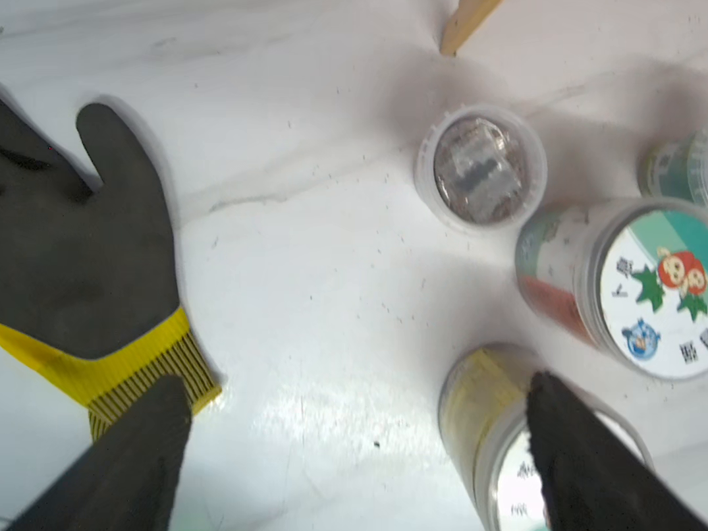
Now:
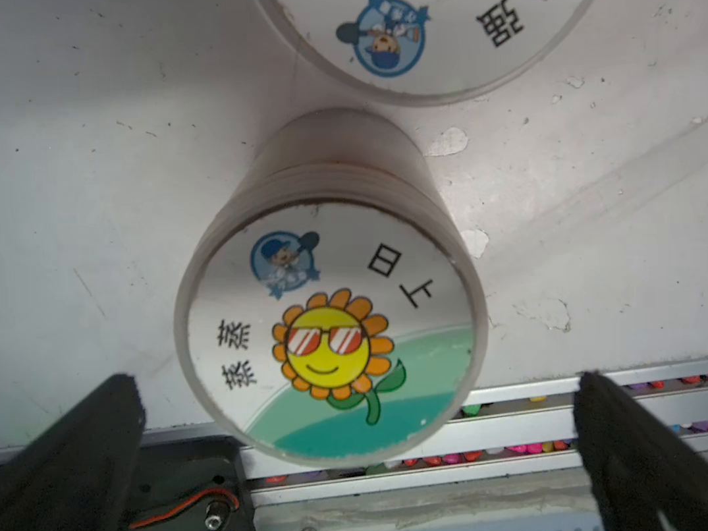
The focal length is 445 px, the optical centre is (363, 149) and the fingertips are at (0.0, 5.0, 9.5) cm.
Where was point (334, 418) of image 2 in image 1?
out of view
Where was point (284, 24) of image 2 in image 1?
[602, 320]
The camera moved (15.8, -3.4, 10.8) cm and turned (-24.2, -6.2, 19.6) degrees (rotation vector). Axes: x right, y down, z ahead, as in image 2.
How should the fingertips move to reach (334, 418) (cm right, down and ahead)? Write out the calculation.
Match in image 1: out of view, so can't triangulate
Estimated depth ≈ 12.6 cm
Right of the camera ≈ -0.8 cm
Down from the camera ≈ 7.2 cm
Offset = (right, down, depth) - fingertips = (-0.8, 7.2, 12.6) - (0.0, 5.0, 9.5) = (-0.8, 2.2, 3.1) cm
Is that point where the fingertips would close? no
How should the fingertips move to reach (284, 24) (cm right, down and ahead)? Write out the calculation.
Match in image 1: (602, 320)
Lens distortion: small
Without the rotation = (602, 320) rotated by (24.2, 6.2, -19.6) degrees = (673, 32)
Parallax in x = 673 - 284 = 389 px
Pixels from centre = 673 - 363 = 310 px
Depth = (focal length × move right - pixels from centre × move ahead) / parallax = (445 × 15.8 - 310 × 10.8) / 389 = (7031 - 3348) / 389 = 3683 / 389 = 9.5 cm
Right of the camera ≈ -1.7 cm
Down from the camera ≈ -2.5 cm
Offset = (right, down, depth) - fingertips = (-1.7, -2.5, 9.5) - (0.0, 5.0, 9.5) = (-1.7, -7.5, 0.0) cm
Is that point where the fingertips would close? no
